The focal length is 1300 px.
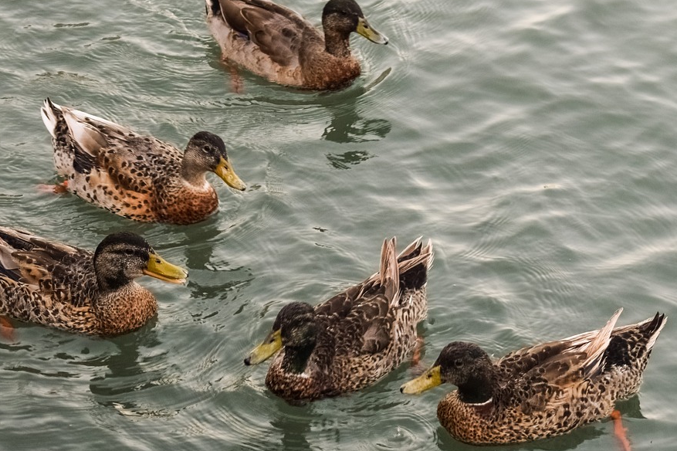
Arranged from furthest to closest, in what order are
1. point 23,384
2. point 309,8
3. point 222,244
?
point 309,8, point 222,244, point 23,384

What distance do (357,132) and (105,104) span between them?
2697 millimetres

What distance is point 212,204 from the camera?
1243cm

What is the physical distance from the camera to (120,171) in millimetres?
12275

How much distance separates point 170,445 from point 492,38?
6998mm

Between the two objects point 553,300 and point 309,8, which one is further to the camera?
point 309,8

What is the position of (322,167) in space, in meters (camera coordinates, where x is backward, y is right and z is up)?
(-12.99, -0.16, 0.58)

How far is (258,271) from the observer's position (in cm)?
1154

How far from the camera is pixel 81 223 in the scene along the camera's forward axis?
12326 millimetres

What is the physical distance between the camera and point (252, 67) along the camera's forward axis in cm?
1437

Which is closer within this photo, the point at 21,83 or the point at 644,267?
the point at 644,267

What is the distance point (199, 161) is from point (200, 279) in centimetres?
125

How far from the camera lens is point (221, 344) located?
10662mm

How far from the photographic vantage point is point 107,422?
979 cm

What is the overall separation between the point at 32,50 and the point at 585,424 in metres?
7.67

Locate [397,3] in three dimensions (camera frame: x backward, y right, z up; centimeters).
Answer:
(-1533, 69, 262)

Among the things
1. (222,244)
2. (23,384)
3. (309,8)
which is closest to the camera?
(23,384)

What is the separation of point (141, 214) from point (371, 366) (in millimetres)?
3183

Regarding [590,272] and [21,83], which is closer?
[590,272]

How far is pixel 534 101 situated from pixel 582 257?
265cm

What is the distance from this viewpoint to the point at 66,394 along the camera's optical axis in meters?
10.1

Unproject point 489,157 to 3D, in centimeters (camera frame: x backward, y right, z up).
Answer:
(-1296, 150, 67)

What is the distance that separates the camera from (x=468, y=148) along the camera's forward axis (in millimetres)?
13106
